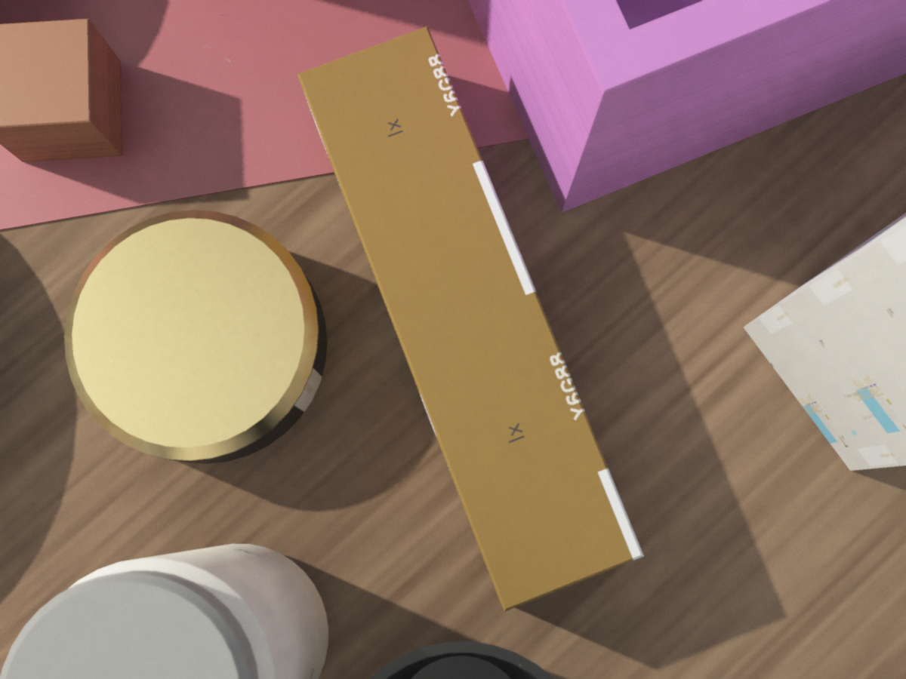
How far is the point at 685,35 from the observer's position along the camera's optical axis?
0.289 metres

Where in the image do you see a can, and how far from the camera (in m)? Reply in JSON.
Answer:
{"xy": [195, 338], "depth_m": 0.363}

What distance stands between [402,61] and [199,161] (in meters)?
0.089

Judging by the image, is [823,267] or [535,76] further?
[823,267]

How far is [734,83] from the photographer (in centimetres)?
33.0

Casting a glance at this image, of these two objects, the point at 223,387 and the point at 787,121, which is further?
the point at 787,121

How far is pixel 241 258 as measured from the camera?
1.204ft

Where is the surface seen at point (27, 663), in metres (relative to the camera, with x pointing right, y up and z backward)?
(-0.096, -0.073, -0.248)

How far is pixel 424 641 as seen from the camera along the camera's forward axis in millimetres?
382

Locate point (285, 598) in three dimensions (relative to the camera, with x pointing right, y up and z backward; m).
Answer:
(-0.048, -0.075, -0.316)

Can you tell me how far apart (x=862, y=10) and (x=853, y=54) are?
4.6 centimetres

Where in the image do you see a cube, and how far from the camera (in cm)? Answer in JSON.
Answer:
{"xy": [59, 91], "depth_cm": 37.3}

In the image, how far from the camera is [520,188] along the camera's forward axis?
407 mm

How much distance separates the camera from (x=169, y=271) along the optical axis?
36.6 cm

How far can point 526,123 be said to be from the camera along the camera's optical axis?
0.402m

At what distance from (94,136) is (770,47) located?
0.229 metres

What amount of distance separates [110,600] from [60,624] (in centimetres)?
1.2

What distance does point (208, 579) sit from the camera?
26.9cm
